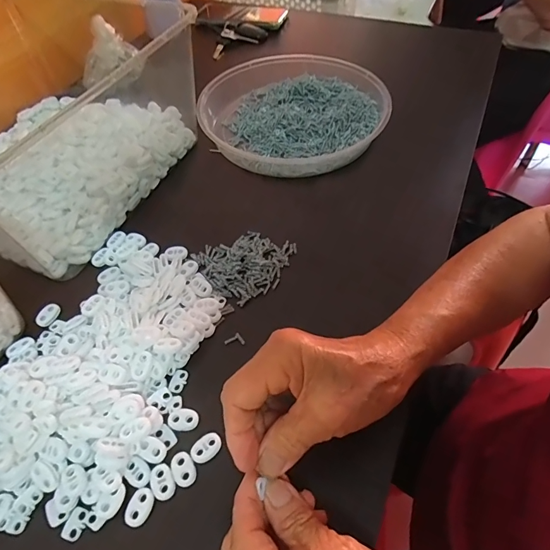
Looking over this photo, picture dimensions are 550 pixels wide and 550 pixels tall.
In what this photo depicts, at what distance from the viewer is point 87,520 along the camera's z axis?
25.7 cm

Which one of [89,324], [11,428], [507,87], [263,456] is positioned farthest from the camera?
[507,87]

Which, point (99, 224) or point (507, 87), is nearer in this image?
point (99, 224)

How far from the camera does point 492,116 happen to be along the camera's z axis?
99.0 centimetres

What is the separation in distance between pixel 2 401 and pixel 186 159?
1.073 ft

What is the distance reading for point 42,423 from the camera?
0.275 metres

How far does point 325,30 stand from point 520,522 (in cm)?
75.9

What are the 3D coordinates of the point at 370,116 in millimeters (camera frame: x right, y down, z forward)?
(119, -197, 488)

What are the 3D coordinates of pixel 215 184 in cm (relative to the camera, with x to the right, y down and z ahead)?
(-7.0, -10.7, 46.7)

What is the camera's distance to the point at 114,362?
301mm

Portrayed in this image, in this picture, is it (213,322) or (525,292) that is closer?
(525,292)

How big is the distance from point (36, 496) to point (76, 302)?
0.161m

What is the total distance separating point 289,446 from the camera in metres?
0.221

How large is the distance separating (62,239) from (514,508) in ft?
1.431

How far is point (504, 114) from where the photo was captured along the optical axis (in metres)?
0.978

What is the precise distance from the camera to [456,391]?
0.487 meters

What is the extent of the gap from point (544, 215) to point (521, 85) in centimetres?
84.8

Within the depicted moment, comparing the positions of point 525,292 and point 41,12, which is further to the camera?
point 41,12

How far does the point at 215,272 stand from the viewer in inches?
14.59

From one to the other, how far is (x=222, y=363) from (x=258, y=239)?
133 millimetres

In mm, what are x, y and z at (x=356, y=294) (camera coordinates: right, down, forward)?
(76, 18, 368)

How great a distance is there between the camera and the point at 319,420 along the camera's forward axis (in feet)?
0.674

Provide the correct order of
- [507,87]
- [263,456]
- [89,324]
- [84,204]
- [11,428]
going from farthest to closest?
1. [507,87]
2. [84,204]
3. [89,324]
4. [11,428]
5. [263,456]
